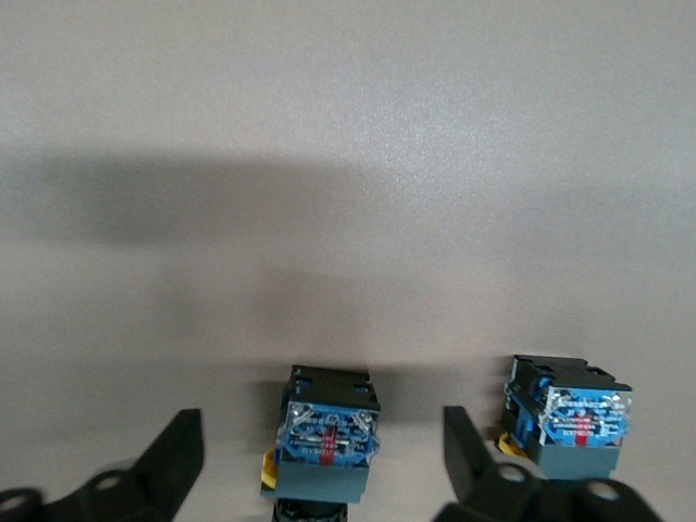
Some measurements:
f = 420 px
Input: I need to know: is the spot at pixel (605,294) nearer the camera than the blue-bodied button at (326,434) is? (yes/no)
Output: no
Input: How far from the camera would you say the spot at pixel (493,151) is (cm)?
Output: 15.6 centimeters
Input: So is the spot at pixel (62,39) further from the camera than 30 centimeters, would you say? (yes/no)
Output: no
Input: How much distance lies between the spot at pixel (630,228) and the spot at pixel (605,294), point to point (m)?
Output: 0.028 meters
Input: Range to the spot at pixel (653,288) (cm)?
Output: 17.4 centimeters
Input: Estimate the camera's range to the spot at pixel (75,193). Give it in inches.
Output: 5.7 inches
